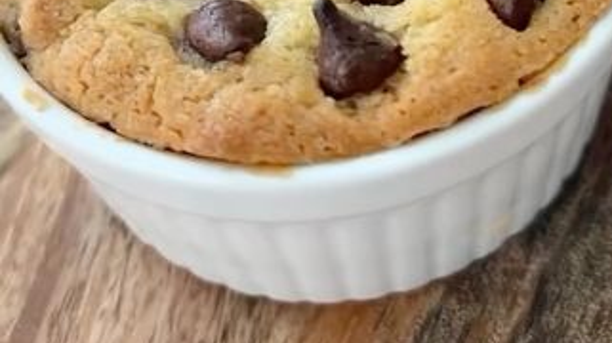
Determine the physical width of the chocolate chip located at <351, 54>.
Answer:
1.1 cm
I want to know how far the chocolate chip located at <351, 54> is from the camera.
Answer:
30.8 cm
